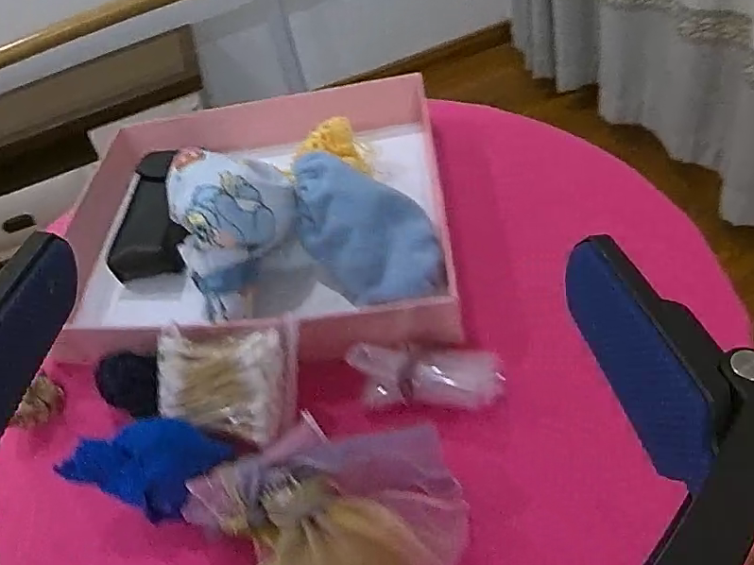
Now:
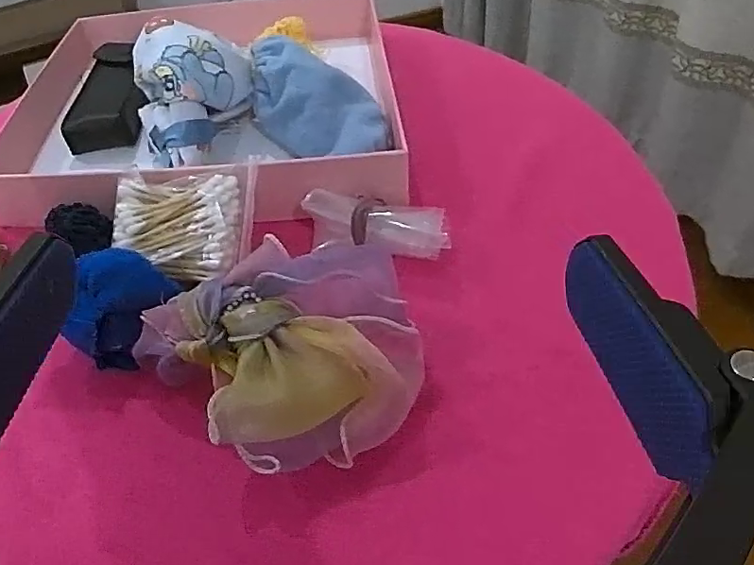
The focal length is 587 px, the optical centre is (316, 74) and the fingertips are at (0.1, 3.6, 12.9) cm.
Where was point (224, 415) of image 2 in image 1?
out of view
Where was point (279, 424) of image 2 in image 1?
out of view
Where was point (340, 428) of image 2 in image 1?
out of view
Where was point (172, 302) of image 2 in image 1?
[214, 475]
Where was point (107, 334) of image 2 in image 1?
[156, 498]
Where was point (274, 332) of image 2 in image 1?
[311, 515]
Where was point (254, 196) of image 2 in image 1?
[298, 351]
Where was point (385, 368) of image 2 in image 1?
[419, 550]
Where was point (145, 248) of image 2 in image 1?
[189, 407]
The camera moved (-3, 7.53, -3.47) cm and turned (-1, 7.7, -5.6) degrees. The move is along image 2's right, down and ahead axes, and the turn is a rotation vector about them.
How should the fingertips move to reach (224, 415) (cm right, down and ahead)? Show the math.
Same point in image 1: out of view, so can't triangulate
Depth ≈ 20.2 cm
Right of the camera ≈ -3.7 cm
Down from the camera ≈ 13.5 cm
Offset = (right, down, depth) - fingertips = (-3.7, 13.5, 20.2) - (0.1, 3.6, 12.9) = (-3.8, 9.9, 7.3) cm
Is that point where the fingertips would close? no
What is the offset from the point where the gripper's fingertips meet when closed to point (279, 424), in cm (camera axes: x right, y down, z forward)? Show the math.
Same point in image 1: out of view, so can't triangulate
Depth ≈ 19.8 cm
Right of the camera ≈ -1.5 cm
Down from the camera ≈ 13.6 cm
Offset = (right, down, depth) - fingertips = (-1.5, 13.6, 19.8) - (0.1, 3.6, 12.9) = (-1.6, 10.0, 6.9) cm
Is that point where the fingertips would close? no
